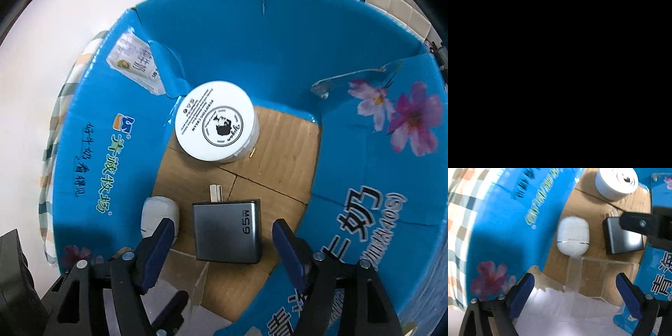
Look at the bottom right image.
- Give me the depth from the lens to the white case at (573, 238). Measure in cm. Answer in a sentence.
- In camera coordinates, the white case at (573, 238) has a depth of 14.0 cm.
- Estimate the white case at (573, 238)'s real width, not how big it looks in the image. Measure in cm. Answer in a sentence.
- A gripper closing on the white case at (573, 238) needs an opening of about 4.3 cm.
